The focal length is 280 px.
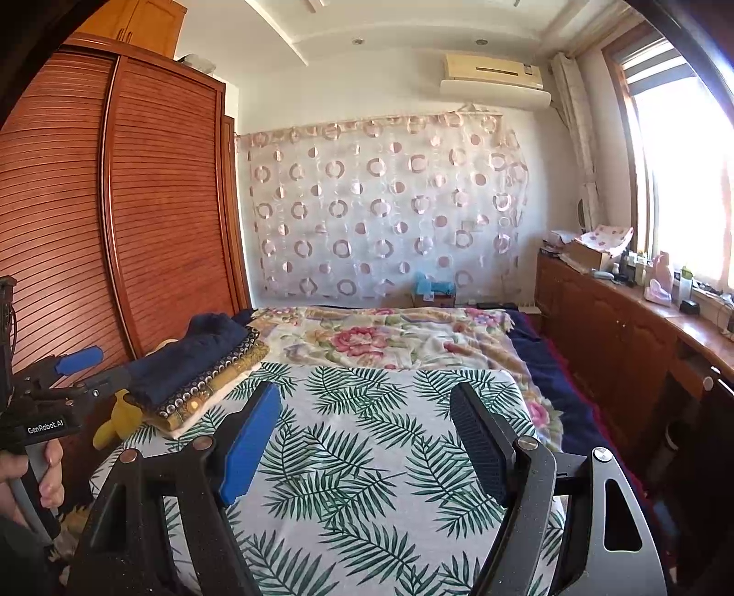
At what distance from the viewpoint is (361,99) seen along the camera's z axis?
71.71 inches

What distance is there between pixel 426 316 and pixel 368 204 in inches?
42.99

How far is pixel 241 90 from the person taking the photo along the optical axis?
1.872 meters

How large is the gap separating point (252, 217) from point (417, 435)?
2.359 metres

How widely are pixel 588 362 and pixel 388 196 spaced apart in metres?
1.796

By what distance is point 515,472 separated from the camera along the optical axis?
0.066 meters

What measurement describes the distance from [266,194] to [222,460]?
97.03 inches

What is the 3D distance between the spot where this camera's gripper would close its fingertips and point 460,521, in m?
0.237

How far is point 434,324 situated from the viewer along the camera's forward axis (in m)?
1.393

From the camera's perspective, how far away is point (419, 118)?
5.928ft

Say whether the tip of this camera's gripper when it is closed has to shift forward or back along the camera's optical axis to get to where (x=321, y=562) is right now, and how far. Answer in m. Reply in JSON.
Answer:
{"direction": "forward", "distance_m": 0.077}

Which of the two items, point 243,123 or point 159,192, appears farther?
point 243,123

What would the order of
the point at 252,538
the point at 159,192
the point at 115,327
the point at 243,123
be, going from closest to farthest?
the point at 252,538, the point at 115,327, the point at 159,192, the point at 243,123

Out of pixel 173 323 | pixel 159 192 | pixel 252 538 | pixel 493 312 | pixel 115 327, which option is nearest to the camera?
pixel 252 538

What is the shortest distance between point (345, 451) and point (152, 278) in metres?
0.980

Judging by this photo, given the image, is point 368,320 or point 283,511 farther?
point 368,320

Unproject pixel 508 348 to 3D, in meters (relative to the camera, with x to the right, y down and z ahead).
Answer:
(0.620, 0.139, 1.136)

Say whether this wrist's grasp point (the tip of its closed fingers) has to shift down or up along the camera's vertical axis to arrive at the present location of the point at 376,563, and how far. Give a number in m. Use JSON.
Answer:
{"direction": "down", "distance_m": 0.205}

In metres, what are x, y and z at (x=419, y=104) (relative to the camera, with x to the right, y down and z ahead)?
(0.432, -1.634, 1.769)

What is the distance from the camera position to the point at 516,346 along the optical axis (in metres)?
1.137

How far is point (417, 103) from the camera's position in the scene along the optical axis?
1.771 m

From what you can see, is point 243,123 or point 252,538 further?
point 243,123

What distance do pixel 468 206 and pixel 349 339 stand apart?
141.9 cm

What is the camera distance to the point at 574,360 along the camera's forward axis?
4.792ft

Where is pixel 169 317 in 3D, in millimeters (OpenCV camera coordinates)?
(-781, 4, 975)

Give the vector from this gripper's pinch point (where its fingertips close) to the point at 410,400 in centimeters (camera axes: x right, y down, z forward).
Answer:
(7.5, 10.4, 33.1)

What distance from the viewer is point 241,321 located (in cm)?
140.6
